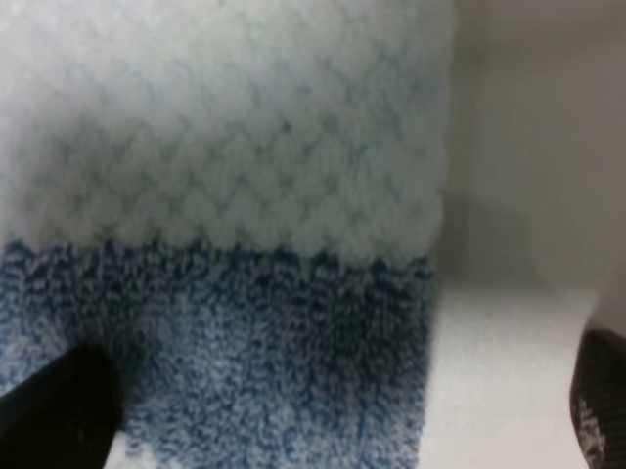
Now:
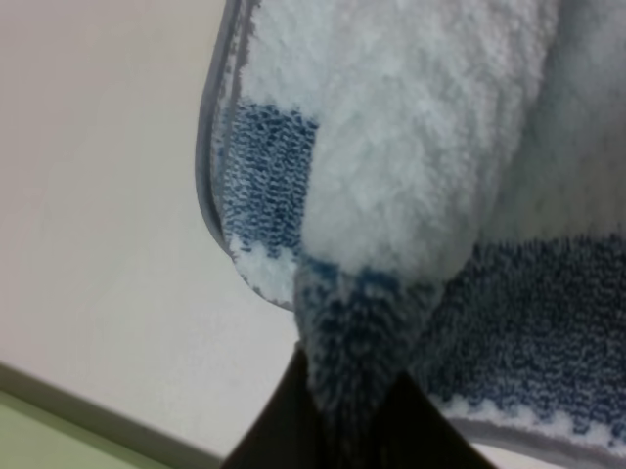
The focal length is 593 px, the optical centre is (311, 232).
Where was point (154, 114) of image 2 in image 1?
out of view
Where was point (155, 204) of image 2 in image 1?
out of view
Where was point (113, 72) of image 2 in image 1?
out of view
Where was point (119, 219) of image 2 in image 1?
out of view
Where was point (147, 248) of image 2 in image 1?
out of view
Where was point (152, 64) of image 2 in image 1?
out of view
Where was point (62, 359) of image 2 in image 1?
out of view
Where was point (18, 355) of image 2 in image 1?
out of view
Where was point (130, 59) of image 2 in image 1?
out of view
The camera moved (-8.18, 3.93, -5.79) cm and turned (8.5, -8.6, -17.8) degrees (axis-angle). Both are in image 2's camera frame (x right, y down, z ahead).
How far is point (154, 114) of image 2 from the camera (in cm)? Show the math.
In image 1: out of view, so can't triangulate
Depth ≈ 20.5 cm
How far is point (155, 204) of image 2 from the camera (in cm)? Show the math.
In image 1: out of view, so can't triangulate
Depth ≈ 21.2 cm
